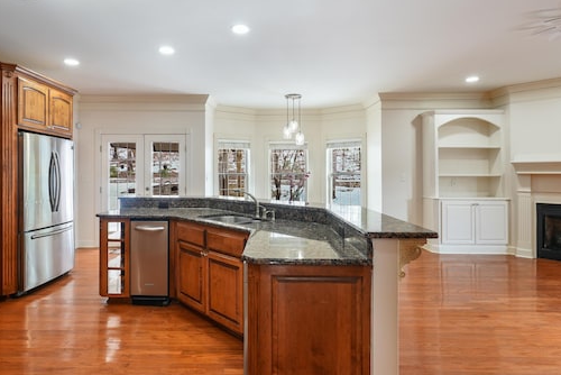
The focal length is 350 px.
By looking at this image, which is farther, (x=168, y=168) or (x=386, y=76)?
(x=168, y=168)

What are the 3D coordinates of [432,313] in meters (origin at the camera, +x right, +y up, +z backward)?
(1.39, -1.15, -3.35)

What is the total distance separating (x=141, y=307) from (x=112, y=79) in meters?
3.23

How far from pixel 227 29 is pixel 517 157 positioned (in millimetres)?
4844

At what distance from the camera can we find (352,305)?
6.23ft

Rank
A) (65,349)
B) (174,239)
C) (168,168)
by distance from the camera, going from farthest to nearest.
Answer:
(168,168)
(174,239)
(65,349)

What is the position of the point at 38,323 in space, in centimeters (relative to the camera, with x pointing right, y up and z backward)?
(-209, -117, -296)

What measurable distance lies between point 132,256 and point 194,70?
8.16ft

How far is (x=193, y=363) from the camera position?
96.3 inches

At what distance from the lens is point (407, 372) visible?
8.03 ft

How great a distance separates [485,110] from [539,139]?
0.85m

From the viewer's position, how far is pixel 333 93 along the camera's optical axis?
19.4ft

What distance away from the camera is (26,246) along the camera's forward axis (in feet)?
11.6

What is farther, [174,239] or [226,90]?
[226,90]

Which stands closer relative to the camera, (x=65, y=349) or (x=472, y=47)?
(x=65, y=349)

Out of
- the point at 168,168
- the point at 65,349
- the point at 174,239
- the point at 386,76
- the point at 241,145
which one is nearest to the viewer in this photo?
the point at 65,349

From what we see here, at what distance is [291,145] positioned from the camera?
734cm

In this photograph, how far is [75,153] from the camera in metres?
5.68

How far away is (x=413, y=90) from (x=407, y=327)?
3.96 m

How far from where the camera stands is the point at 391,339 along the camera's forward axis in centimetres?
186

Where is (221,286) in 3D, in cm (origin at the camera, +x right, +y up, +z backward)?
(-48, -80, -284)

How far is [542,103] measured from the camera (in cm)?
544

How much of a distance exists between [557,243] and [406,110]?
293cm
